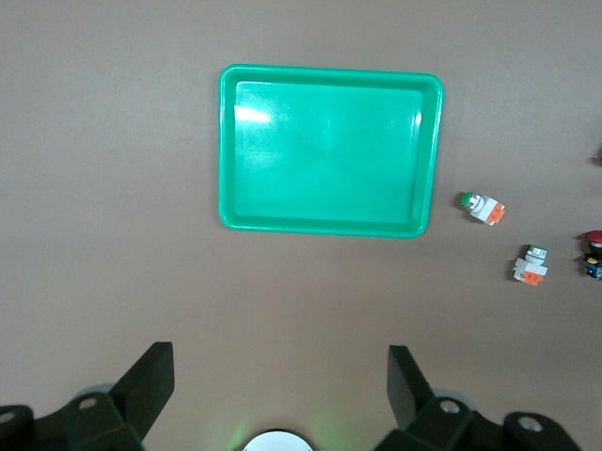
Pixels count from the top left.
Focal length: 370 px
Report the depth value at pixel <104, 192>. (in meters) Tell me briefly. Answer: In camera coordinates, pixel <104, 192> has a depth of 0.600 meters.
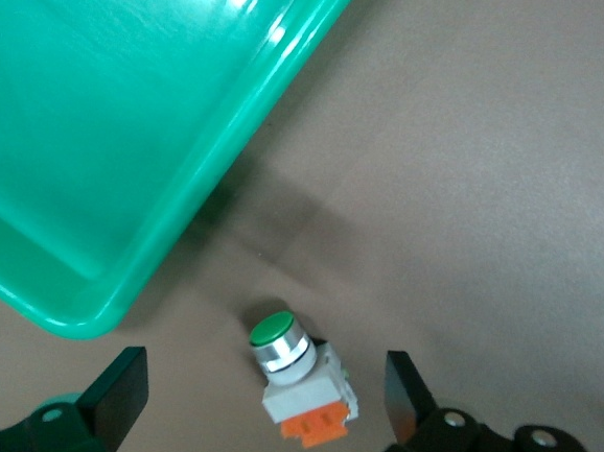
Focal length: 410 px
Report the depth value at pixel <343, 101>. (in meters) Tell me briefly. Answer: In camera coordinates, pixel <343, 101> has a depth of 0.179 meters.
